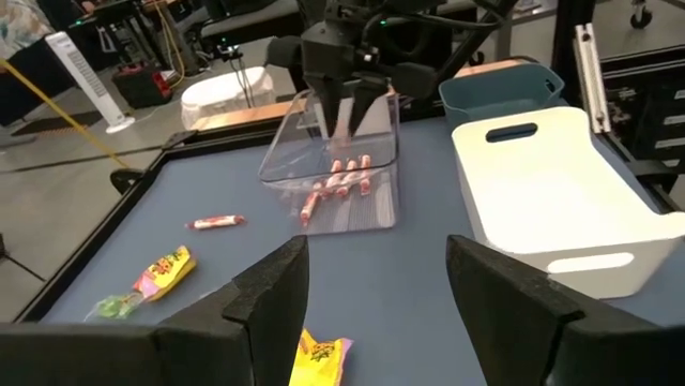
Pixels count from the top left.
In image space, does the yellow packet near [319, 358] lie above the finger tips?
No
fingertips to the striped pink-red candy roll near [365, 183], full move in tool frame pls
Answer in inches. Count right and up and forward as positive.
0.4, -2.2, 9.7
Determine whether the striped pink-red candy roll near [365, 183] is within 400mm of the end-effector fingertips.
Yes
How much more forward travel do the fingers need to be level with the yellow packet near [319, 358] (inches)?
5.2
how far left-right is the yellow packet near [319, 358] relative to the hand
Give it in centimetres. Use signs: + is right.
-3.2
